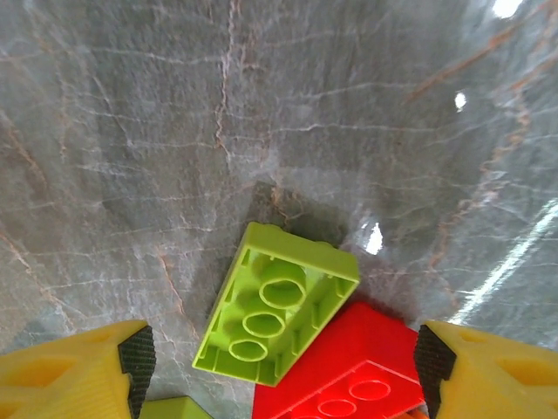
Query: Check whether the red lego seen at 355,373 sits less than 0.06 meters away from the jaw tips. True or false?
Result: true
